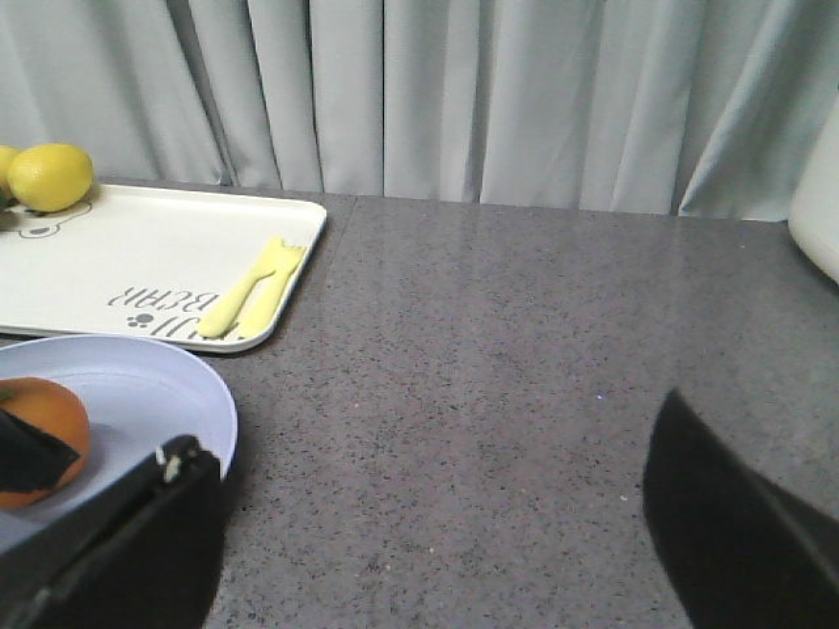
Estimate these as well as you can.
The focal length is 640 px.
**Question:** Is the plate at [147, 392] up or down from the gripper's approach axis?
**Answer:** In the end effector's frame, pointing straight at the plate at [147, 392] requires the gripper to move down.

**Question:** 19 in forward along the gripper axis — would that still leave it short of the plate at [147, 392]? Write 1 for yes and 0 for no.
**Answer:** 0

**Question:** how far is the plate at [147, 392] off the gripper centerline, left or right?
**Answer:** The left-right offset of the plate at [147, 392] with respect to the end effector is 7.3 in left.

